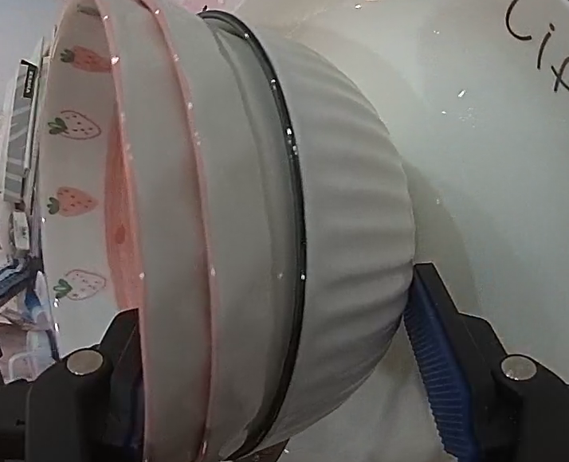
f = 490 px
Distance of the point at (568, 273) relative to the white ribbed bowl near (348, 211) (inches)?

2.4 inches

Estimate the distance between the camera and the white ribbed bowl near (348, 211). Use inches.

3.8 inches

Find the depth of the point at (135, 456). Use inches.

3.0 inches

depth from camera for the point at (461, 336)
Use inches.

3.6 inches

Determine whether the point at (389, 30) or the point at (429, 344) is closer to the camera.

The point at (429, 344)

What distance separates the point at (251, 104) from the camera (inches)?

3.5 inches

